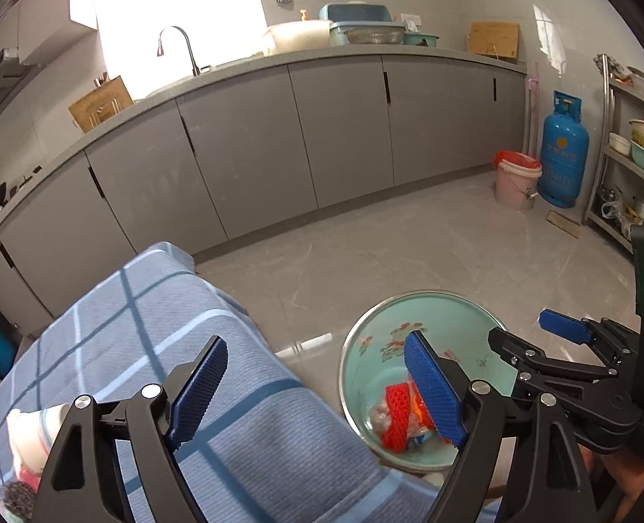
At which pixel can you see a blue checked cloth, and how far away, in mm?
Answer: (153,328), 227 millimeters
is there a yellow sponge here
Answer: No.
